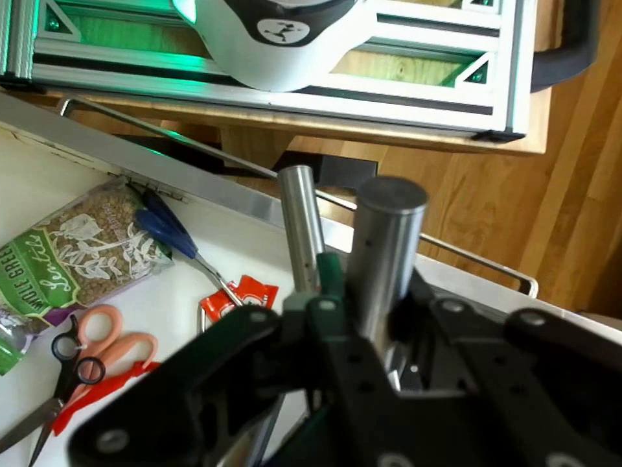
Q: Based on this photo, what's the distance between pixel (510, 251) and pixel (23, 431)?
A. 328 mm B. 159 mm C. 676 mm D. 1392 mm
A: D
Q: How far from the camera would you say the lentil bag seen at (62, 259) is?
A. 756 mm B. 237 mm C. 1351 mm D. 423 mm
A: D
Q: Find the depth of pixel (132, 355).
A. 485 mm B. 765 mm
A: A
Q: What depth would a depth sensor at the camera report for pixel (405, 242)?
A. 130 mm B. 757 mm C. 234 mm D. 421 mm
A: A
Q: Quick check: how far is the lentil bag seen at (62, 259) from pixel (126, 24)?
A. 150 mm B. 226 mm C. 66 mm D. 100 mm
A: B
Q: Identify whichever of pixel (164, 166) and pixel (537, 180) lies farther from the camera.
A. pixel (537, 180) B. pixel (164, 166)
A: A
